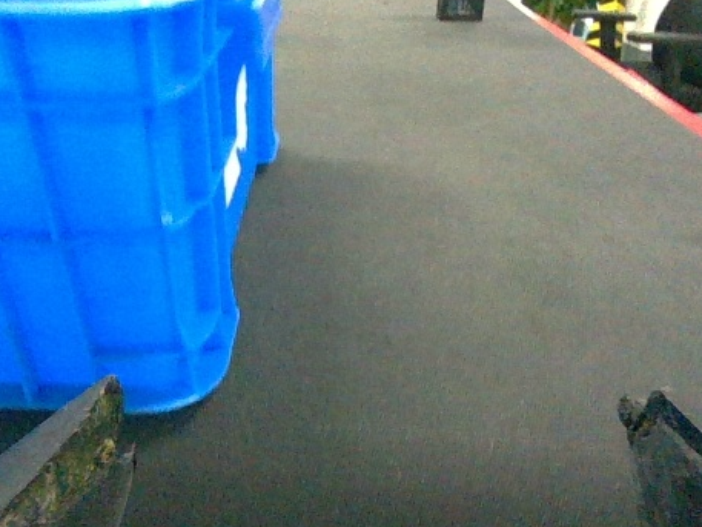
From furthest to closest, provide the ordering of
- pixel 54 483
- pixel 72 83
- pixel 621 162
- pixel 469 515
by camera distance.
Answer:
pixel 621 162
pixel 469 515
pixel 72 83
pixel 54 483

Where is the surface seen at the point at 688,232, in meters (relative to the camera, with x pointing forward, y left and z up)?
(0.422, -0.224, 0.021)

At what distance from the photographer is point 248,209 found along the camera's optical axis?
0.426 meters

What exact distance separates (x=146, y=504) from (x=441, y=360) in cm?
14.6

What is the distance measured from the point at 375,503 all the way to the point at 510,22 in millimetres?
1006

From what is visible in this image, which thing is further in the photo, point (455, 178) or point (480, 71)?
point (480, 71)

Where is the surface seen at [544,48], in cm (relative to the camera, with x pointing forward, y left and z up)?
(90.9, -27.9, 31.3)

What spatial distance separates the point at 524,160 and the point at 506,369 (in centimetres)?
28.2

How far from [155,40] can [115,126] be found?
0.099 feet

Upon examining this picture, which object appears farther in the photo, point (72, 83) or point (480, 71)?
point (480, 71)

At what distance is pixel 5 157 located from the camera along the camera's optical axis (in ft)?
0.621

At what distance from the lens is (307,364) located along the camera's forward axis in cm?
29.2

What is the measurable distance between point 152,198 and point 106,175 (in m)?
0.017

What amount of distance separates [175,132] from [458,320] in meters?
0.184

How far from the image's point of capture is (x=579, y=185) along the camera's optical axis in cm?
48.7

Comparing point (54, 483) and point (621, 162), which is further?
point (621, 162)

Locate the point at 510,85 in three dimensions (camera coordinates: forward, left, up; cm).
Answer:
(75.1, -19.0, 21.5)

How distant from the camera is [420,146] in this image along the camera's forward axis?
21.58 inches

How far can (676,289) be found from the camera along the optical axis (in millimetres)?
361

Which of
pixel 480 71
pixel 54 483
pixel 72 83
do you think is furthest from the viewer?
pixel 480 71

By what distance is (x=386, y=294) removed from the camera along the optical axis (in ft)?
1.128

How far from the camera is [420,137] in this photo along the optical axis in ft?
1.867

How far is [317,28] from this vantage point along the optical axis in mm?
1002
